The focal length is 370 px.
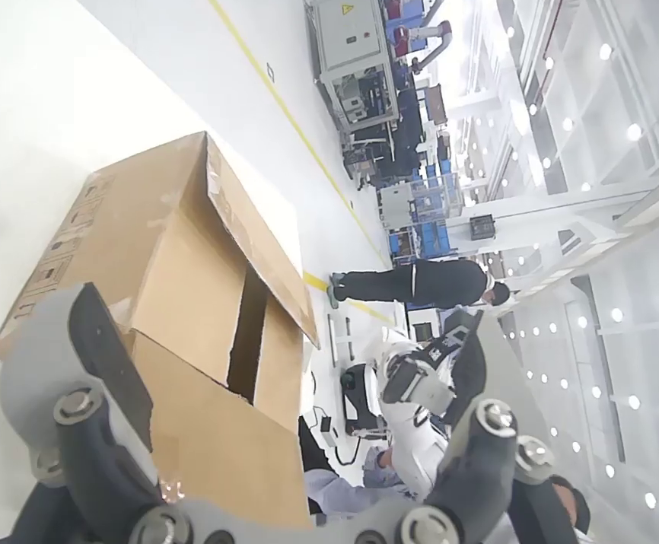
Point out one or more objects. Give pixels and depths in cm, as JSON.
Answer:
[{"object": "box", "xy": [202, 263], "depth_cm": 32.6}]

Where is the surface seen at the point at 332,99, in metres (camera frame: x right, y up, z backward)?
(0.031, 2.210, -4.783)

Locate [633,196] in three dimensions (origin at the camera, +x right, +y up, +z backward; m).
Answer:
(4.764, 1.176, -5.840)

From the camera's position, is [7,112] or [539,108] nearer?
[7,112]

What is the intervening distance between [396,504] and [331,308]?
3.587 m

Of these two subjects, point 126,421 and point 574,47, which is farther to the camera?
point 574,47

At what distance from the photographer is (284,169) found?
2998 millimetres

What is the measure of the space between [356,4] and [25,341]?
5.426 meters

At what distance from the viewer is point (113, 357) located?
0.093m

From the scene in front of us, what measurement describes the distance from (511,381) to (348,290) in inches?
137.36

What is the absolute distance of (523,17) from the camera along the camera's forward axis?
6437 mm

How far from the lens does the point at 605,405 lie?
21.423 feet

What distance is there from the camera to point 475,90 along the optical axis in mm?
7298

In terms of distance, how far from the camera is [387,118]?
520.8cm

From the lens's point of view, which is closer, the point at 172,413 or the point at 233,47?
the point at 172,413

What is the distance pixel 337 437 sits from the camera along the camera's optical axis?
311.3 cm

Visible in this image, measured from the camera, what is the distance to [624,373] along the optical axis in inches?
239.42

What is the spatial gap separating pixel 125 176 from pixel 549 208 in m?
7.679
